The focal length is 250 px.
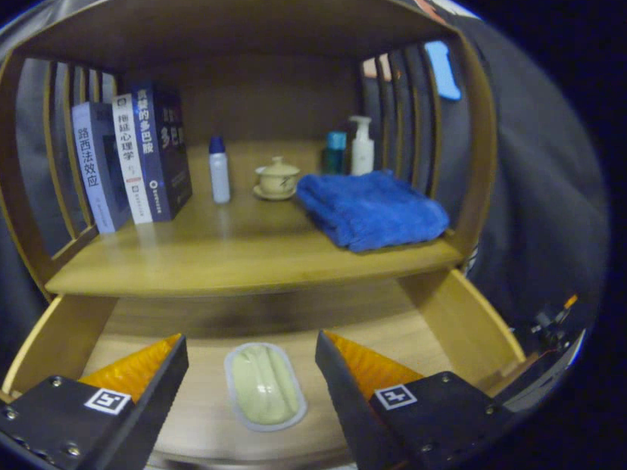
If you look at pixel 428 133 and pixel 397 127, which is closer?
pixel 428 133

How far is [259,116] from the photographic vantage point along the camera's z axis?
1.493 ft

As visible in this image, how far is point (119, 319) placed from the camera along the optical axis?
275mm

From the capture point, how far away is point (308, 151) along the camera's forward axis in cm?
52.1

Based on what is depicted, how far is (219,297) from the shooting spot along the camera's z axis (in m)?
0.357

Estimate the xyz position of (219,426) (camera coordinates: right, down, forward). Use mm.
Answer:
(-79, 226, 165)

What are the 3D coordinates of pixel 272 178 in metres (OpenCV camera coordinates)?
(-0.066, -0.110, 0.409)

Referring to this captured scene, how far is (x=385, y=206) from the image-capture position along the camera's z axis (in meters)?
0.293

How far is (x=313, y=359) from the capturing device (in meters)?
0.273

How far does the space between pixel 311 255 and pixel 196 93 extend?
439 mm

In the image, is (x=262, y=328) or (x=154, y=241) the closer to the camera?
(x=154, y=241)

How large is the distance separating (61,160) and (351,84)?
1.925 feet

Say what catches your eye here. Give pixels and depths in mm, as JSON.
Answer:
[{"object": "white pump bottle", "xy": [362, 146], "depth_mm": 458}, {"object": "lidded cup", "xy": [278, 177], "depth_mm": 407}, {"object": "folded blue towel", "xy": [372, 208], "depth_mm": 284}, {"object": "small white bottle", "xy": [219, 171], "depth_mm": 389}]

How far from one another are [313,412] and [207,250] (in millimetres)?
248

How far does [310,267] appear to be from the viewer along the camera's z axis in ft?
0.823

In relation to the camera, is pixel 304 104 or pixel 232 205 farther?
pixel 304 104

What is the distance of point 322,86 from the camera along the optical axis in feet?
1.507

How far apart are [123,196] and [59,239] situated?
14.4 centimetres
